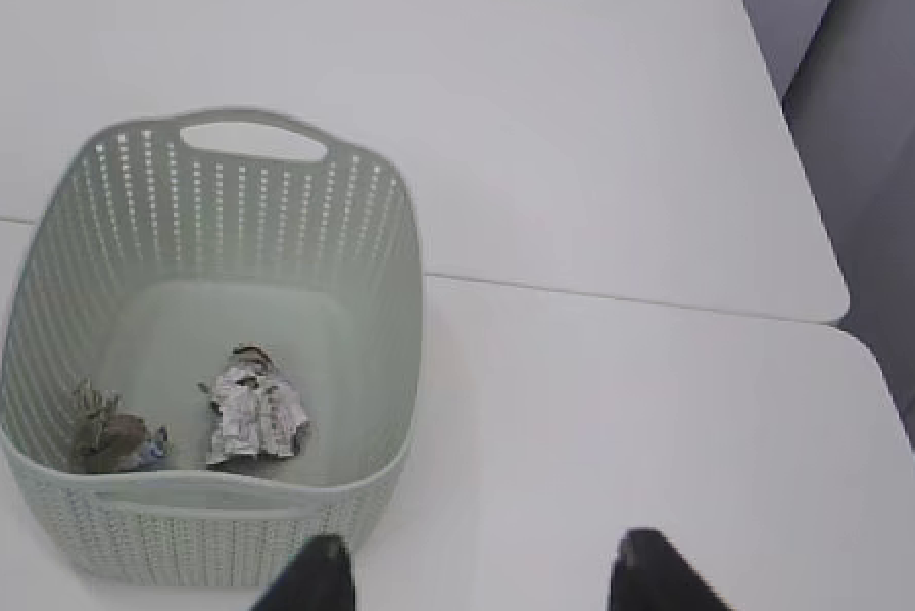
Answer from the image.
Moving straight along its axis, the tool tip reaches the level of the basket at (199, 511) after 0.205 m.
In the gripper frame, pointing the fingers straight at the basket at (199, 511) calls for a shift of 0.096 m left and 0.127 m down.
